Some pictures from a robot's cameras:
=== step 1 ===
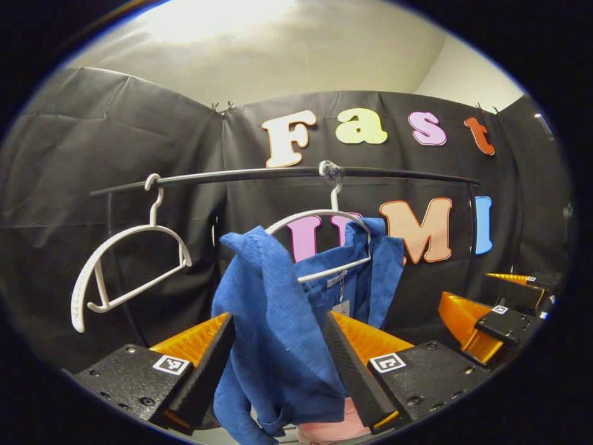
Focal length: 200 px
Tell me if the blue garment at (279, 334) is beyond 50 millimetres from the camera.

yep

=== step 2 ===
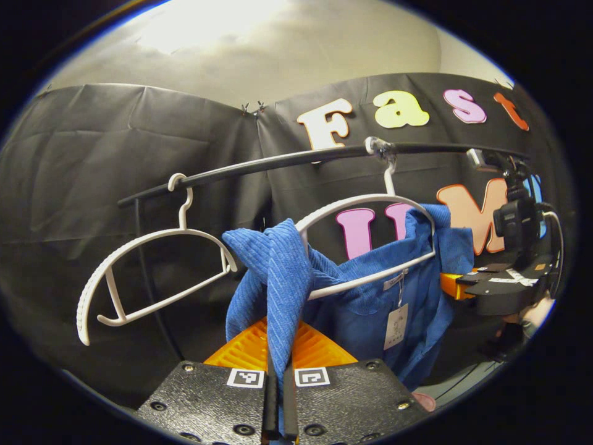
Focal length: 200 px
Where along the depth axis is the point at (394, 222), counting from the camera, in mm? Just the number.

603

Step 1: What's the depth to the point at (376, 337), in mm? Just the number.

94

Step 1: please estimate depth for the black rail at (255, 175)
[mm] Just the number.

278

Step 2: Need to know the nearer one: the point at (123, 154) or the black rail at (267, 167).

black rail at (267, 167)

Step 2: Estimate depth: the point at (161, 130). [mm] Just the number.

555

